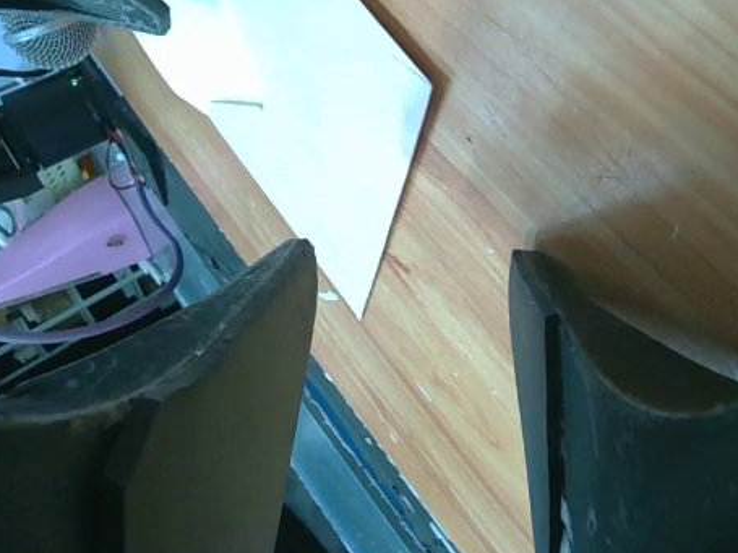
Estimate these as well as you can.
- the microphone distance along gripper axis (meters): 0.233
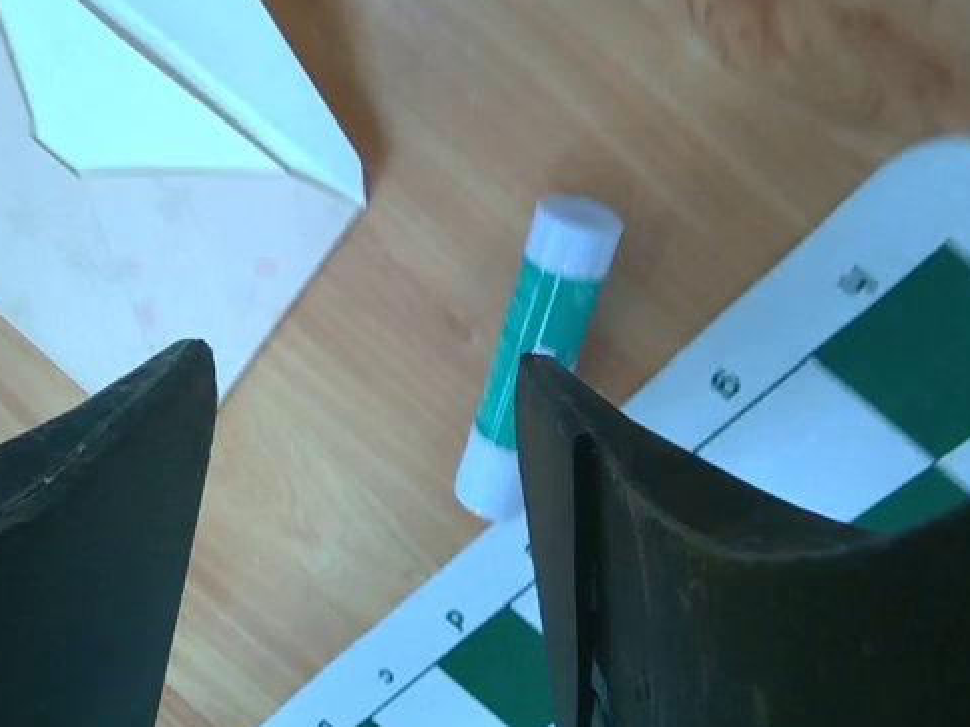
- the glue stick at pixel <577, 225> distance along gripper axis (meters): 0.044
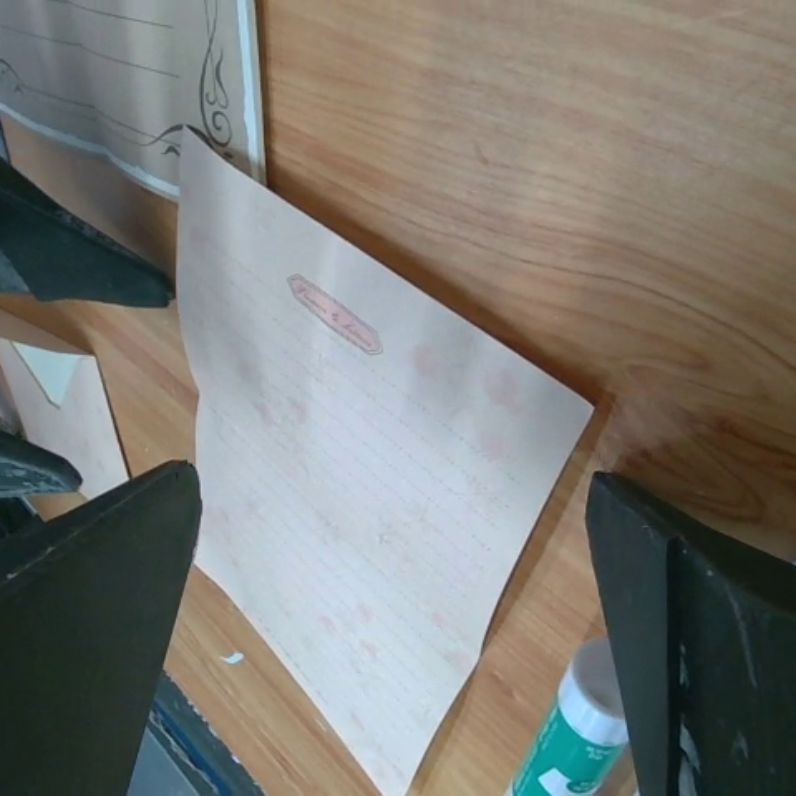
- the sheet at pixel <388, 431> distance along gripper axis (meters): 0.032
